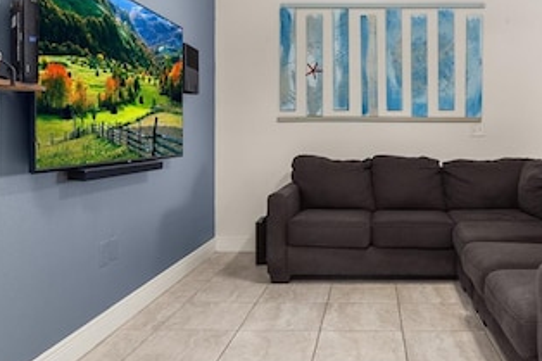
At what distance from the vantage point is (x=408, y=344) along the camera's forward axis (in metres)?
2.61

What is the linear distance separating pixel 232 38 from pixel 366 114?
4.99 feet

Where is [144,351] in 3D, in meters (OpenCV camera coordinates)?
(-0.63, 0.89, 2.81)

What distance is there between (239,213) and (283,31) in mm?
1836

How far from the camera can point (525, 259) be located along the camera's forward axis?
2359 millimetres

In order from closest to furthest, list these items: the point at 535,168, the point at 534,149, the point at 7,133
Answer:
the point at 7,133
the point at 535,168
the point at 534,149

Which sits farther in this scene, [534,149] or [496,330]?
[534,149]

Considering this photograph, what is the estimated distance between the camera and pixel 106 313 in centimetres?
303

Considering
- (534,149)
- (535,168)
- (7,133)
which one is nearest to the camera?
(7,133)

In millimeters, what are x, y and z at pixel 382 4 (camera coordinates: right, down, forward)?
(1086, -1710, 4444)

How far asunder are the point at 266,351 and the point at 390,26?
3189 millimetres

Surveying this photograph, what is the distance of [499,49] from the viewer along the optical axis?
4.28 metres

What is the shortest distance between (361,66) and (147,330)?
2913 millimetres

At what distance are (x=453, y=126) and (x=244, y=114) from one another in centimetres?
206

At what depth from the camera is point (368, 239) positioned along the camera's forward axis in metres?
3.71

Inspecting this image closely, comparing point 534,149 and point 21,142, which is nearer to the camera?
point 21,142

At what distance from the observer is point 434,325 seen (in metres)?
2.84

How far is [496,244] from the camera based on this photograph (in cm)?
271

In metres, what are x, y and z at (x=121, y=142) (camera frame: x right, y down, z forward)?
(-0.81, -0.23, 2.96)

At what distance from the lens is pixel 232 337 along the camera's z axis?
2900 millimetres

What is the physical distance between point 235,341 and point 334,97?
8.50 ft

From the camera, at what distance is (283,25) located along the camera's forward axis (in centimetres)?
465

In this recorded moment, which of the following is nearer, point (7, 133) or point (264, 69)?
point (7, 133)
